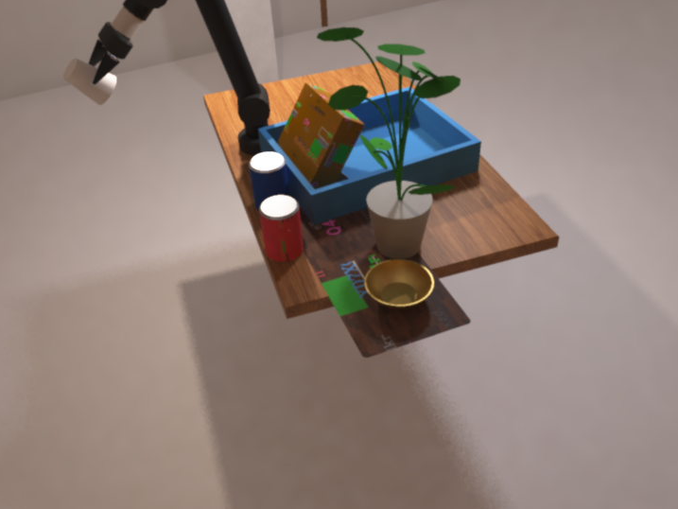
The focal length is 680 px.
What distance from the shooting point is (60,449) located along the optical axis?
6.010 feet

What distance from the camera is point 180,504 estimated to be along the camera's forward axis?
1694 mm

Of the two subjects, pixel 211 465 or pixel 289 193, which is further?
pixel 211 465

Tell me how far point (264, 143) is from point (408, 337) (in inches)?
24.58

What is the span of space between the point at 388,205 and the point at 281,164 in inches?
10.10

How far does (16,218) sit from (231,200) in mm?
852

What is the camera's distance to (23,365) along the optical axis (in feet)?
6.786

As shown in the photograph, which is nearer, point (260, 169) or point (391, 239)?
point (391, 239)

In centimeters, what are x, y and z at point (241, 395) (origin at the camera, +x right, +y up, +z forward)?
(-28.0, -40.6, 194.4)

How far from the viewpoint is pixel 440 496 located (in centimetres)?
168.3

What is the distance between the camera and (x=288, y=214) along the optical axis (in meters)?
1.226

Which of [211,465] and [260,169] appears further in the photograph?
[211,465]

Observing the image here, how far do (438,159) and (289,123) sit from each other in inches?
13.51

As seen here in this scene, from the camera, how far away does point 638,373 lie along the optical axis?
76.56 inches

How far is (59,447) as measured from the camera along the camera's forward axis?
183.7 cm

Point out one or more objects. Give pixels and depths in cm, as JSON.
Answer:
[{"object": "can", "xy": [268, 177], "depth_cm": 134.8}, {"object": "bowl", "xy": [399, 283], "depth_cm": 122.8}, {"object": "cup", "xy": [85, 79], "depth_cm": 142.7}]

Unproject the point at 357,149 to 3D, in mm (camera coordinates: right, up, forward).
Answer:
(44, 248, 1587)

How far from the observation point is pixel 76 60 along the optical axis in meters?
1.423
